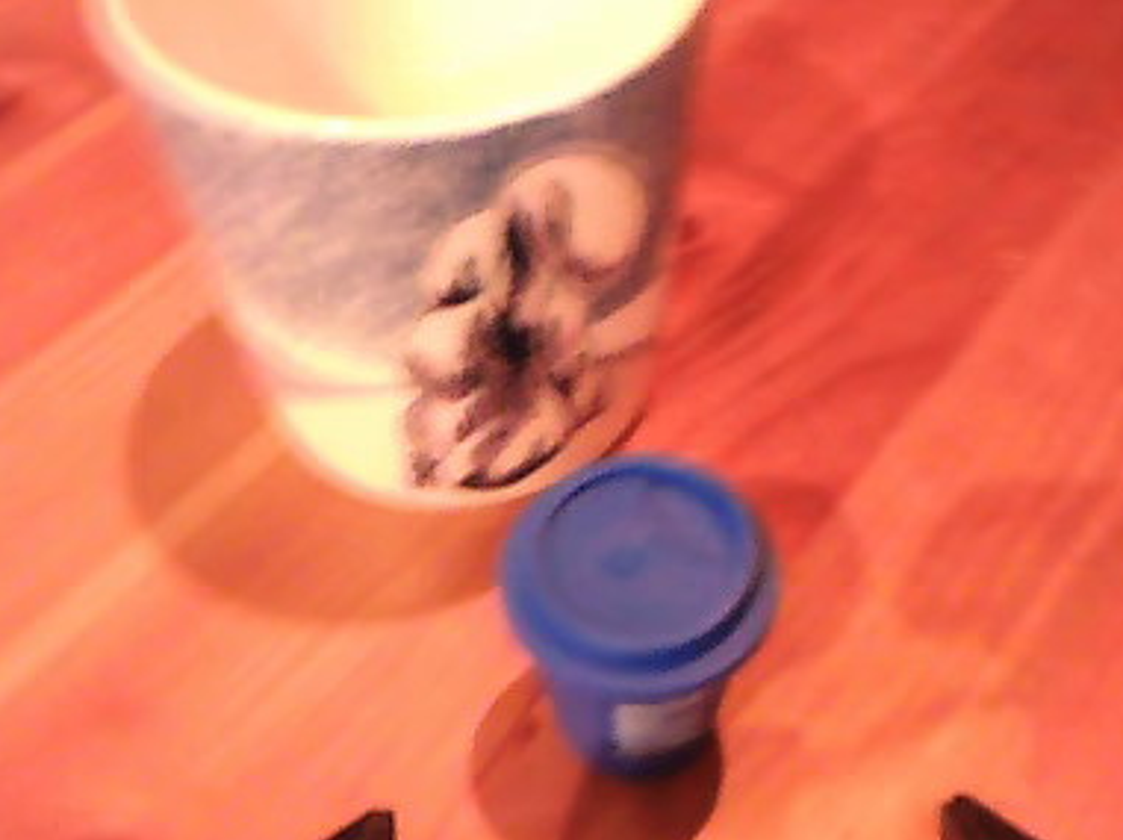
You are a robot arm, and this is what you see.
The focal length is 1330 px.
- Planning a pinch grasp on the capsule seen at x=644, y=605: how wide is it? Roughly is fine.
- 35 millimetres
- the depth at the mug seen at x=408, y=160? Roughly is fine.
- 161 millimetres
- How far off is the mug seen at x=408, y=160 from the capsule seen at x=644, y=605? Roughly is fine.
- 62 millimetres
- From where this photo was taken, how far away is the capsule seen at x=644, y=605? Roughly is fine.
- 167 millimetres
